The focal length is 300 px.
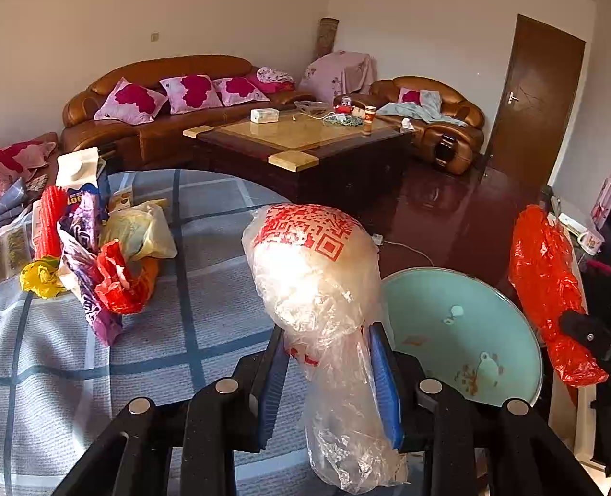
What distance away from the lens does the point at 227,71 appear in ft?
8.020

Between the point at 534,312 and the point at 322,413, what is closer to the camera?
the point at 322,413

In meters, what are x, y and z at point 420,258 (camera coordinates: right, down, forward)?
(0.564, 0.050, 1.383)

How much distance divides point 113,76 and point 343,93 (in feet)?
8.394

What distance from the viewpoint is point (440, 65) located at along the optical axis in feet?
9.466

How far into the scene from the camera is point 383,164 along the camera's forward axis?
1672 millimetres

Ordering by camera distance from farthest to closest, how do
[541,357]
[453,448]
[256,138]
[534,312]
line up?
[256,138], [541,357], [534,312], [453,448]

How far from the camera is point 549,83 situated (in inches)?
85.03

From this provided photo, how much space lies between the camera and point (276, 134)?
1345 millimetres

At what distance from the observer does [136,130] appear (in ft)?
5.321

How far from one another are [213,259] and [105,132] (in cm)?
180.6

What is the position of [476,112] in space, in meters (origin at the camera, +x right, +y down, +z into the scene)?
(1.802, -1.484, 2.545)

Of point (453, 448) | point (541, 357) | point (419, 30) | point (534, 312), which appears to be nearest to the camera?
point (453, 448)

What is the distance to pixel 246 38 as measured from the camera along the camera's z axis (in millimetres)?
2745

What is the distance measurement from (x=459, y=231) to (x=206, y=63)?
103.35 inches

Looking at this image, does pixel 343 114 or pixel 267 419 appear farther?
pixel 343 114

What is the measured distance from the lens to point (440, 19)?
259.4 cm

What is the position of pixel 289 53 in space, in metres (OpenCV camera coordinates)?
(-0.253, -2.574, 3.318)

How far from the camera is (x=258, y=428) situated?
0.210 feet

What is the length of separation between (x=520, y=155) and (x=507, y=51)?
4.452ft

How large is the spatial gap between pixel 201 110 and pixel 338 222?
240.4 centimetres

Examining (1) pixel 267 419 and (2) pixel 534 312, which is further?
(2) pixel 534 312

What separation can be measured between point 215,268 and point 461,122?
110.78 inches
